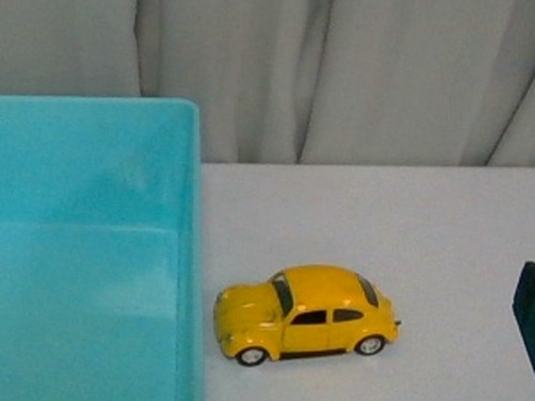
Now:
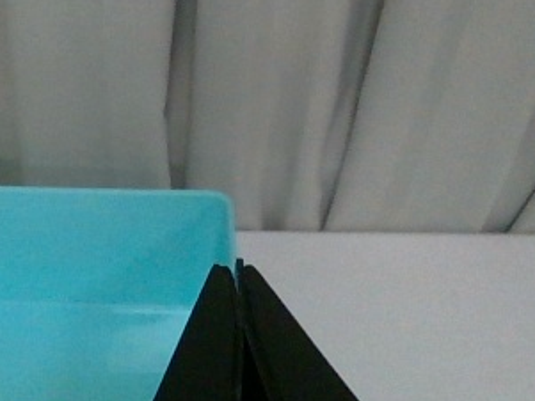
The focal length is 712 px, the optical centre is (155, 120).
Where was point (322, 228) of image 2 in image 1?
[298, 160]
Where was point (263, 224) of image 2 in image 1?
[238, 156]
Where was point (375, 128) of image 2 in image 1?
[347, 47]
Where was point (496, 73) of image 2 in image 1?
out of view
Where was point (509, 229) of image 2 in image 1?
[487, 162]
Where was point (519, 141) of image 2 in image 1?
[493, 61]
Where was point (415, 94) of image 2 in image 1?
[385, 9]
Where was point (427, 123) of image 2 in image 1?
[399, 41]
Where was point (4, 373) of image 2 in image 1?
out of view
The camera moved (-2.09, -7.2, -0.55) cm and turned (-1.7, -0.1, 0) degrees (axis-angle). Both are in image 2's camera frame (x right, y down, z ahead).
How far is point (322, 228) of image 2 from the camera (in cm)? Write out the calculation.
In image 1: (298, 160)
Lens distortion: small
Corrected for the turn = (298, 160) rotated by (1.7, 0.1, 0) degrees = (299, 139)
Disparity in y = 139 - 228 = -89 px
Pixels from centre = 139 - 120 = 19 px
Depth = (focal length · move down - pixels from centre · move ahead) / disparity = (712 · (-7.2) - 19 · (-0.55)) / (-89) = (-5126.4 - (-10.45)) / (-89) = -5115.95 / (-89) = 57.5 cm
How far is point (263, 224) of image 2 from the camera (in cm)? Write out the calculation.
In image 1: (238, 156)
Lens distortion: small
Corrected for the turn = (238, 156) rotated by (1.7, 0.1, 0) degrees = (239, 135)
Disparity in y = 135 - 224 = -89 px
Pixels from centre = 135 - 120 = 15 px
Depth = (focal length · move down - pixels from centre · move ahead) / disparity = (712 · (-7.2) - 15 · (-0.55)) / (-89) = (-5126.4 - (-8.25)) / (-89) = -5118.15 / (-89) = 57.5 cm
